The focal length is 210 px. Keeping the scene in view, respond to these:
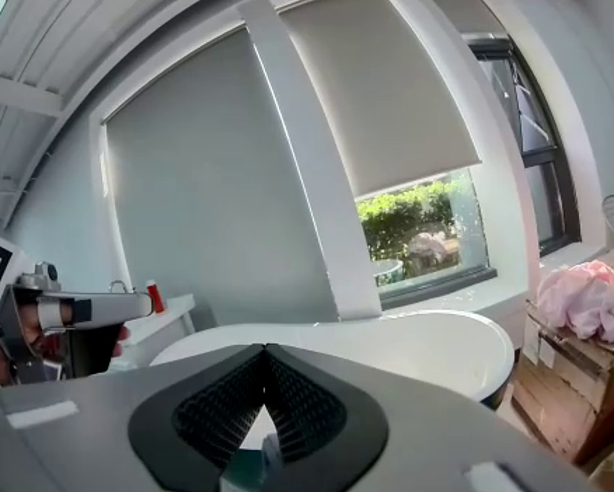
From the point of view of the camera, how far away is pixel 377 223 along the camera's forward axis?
1268mm

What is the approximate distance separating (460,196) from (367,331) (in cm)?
98.0

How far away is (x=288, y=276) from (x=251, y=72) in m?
1.292

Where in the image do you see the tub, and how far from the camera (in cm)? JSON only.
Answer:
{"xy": [380, 344], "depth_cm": 91.0}

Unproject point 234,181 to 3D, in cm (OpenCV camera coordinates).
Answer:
(-41.7, -38.3, 115.2)

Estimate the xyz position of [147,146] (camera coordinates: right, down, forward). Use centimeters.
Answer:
(-116.9, -76.2, 120.4)

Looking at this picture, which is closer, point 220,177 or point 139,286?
point 220,177

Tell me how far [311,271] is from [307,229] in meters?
0.231

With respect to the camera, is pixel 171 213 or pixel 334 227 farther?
pixel 171 213

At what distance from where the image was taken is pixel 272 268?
1181 mm

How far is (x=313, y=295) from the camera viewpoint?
1.169 metres

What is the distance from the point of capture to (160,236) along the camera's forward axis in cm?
126.3

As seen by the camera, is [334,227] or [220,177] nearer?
[334,227]

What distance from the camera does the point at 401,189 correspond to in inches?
48.22

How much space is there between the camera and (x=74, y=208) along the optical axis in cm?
121.8

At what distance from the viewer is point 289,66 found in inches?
35.44

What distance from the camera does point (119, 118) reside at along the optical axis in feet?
3.977

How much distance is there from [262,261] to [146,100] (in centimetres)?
161.5
